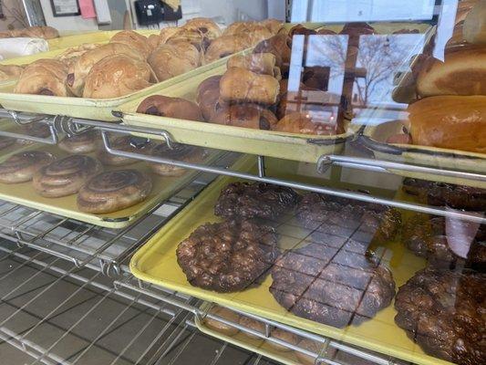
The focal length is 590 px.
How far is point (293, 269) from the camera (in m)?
0.72
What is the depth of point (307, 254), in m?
0.73
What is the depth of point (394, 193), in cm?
75.8
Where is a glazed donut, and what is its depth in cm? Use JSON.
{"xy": [114, 191], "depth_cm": 84.7}
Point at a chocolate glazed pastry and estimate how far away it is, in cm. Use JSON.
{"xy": [332, 282], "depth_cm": 69.5}
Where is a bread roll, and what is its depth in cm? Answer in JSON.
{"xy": [92, 60], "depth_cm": 82.2}
